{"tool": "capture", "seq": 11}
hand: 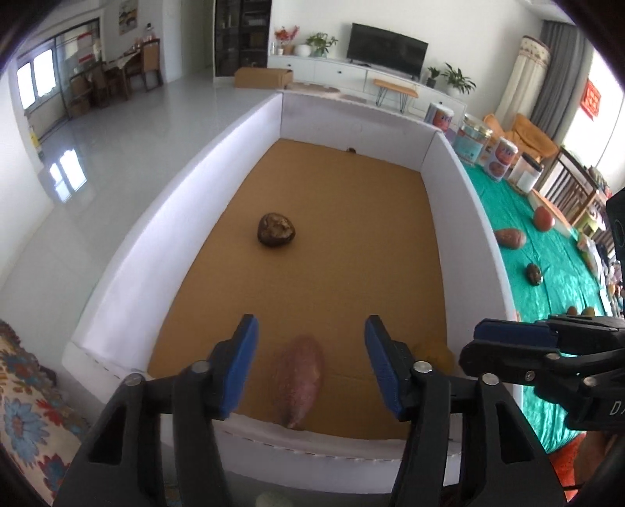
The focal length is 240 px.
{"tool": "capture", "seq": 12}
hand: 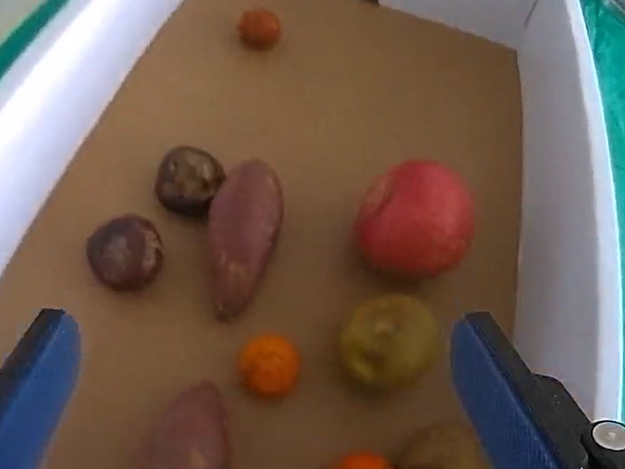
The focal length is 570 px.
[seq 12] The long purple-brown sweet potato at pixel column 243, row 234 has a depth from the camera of 29.1 cm.
